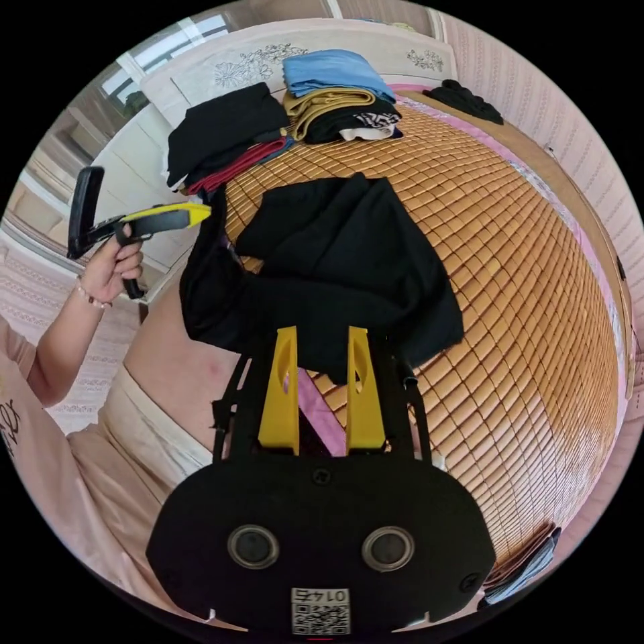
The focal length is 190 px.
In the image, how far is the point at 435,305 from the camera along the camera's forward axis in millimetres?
201

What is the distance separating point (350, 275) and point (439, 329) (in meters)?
0.126

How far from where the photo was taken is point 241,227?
1.036ft

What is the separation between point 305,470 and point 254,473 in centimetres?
1.5

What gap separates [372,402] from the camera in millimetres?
72

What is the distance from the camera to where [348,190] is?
246 mm

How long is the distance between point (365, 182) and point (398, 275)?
6.53 inches

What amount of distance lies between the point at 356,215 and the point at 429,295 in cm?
14.8

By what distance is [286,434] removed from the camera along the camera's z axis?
0.061 meters

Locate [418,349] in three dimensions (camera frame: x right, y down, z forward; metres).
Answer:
(0.104, 0.020, 0.198)

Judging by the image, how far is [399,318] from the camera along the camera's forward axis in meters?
0.210

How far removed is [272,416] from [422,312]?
0.199 m

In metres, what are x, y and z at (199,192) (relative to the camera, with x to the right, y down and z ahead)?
(-0.325, -0.356, 0.348)

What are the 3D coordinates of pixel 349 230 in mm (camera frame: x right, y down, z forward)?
(33, -138, 238)

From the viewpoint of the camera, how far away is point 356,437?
6.1 centimetres

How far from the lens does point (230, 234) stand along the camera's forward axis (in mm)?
315

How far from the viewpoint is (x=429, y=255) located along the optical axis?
21.9cm

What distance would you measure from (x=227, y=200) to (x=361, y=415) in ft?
1.627
